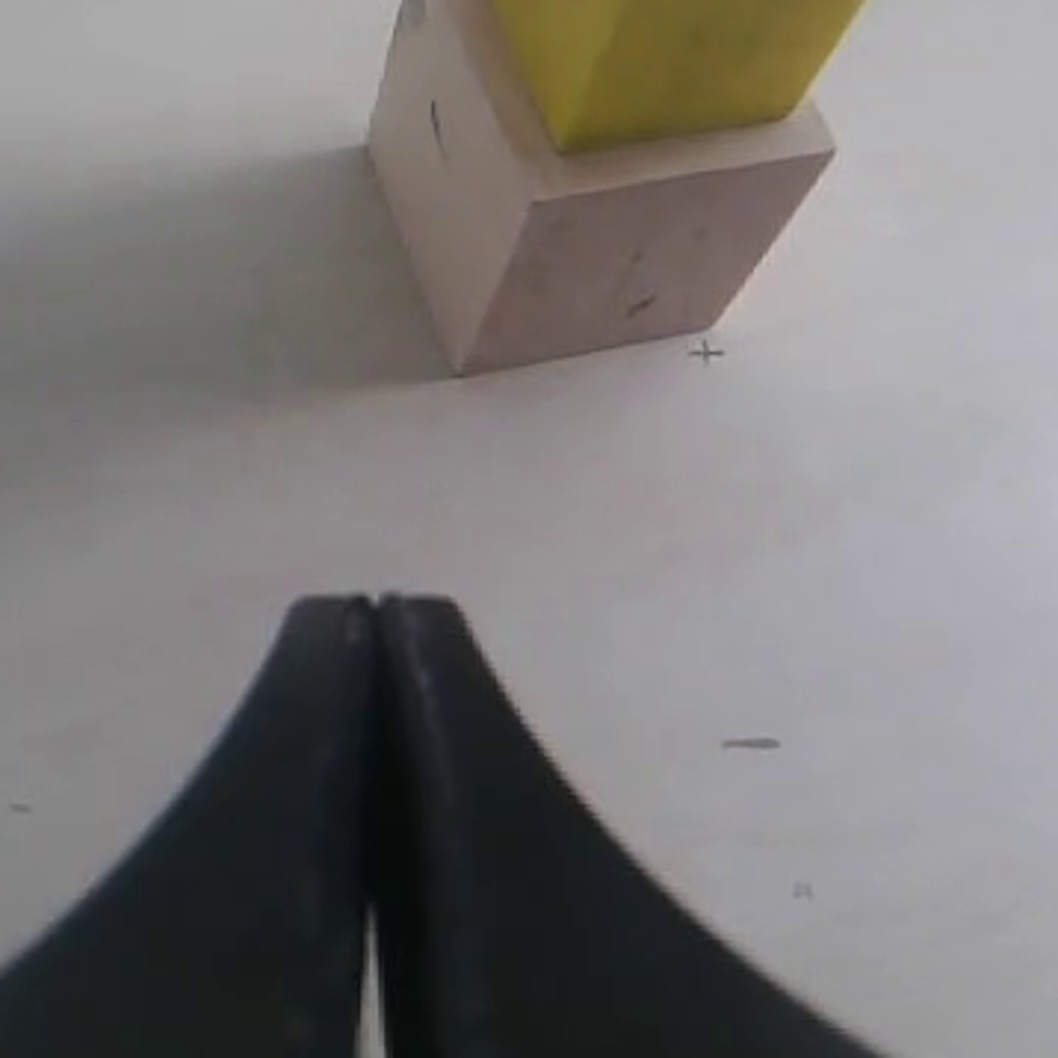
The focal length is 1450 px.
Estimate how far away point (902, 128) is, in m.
0.460
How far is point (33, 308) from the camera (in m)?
0.367
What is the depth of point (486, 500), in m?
0.360
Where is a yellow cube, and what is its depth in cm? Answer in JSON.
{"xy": [651, 28], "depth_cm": 29.4}
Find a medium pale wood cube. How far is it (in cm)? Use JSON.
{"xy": [545, 252], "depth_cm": 33.5}
